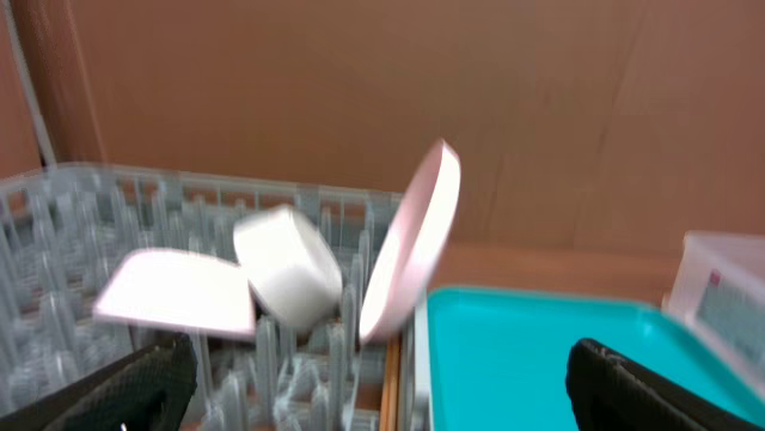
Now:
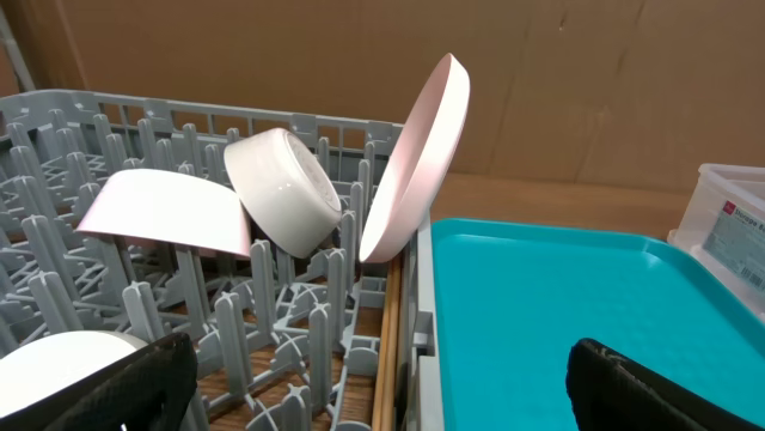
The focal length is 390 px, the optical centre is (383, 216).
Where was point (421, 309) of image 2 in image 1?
[417, 391]
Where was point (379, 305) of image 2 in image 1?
[379, 380]
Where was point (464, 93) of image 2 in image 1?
[456, 178]
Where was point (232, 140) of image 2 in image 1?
[240, 215]
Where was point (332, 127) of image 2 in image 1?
[334, 200]
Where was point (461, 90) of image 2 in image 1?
[454, 175]
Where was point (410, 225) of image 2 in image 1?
[408, 304]
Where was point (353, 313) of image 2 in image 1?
[353, 389]
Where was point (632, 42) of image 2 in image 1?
[611, 120]
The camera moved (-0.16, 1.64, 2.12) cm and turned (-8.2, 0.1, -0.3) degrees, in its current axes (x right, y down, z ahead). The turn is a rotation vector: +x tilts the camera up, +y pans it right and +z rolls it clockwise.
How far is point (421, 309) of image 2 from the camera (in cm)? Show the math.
Same point in image 1: (417, 391)
Lens distortion: small
With the camera's turn undone = (417, 391) rotated by (8.2, -0.1, 0.3) degrees = (414, 328)
Shift in y = 328 - 309 = 19 px
Pixels from centre = 328 - 216 = 112 px
Depth = (focal length × move down - pixels from centre × move ahead) / shift = (390 × 1.64 - 112 × 2.12) / 19 = (639.6 - 237.44) / 19 = 402.16 / 19 = 21.2 cm
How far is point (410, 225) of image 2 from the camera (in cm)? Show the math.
Same point in image 1: (408, 304)
Lens distortion: small
With the camera's turn undone = (408, 304) rotated by (8.2, -0.1, 0.3) degrees = (406, 247)
Shift in y = 247 - 225 = 22 px
Pixels from centre = 247 - 216 = 31 px
Depth = (focal length × move down - pixels from centre × move ahead) / shift = (390 × 1.64 - 31 × 2.12) / 22 = (639.6 - 65.72) / 22 = 573.88 / 22 = 26.1 cm
